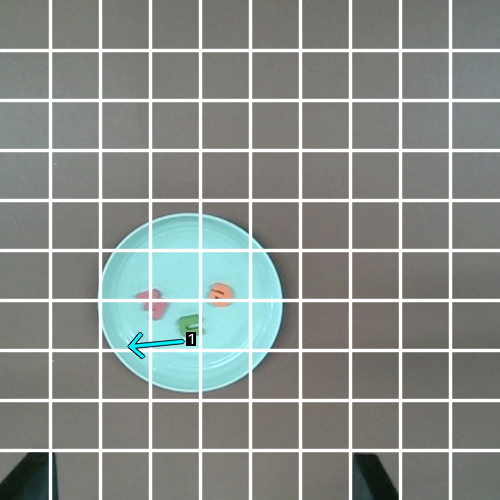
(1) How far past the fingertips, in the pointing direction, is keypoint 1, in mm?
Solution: 395
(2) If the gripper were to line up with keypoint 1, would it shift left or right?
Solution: left
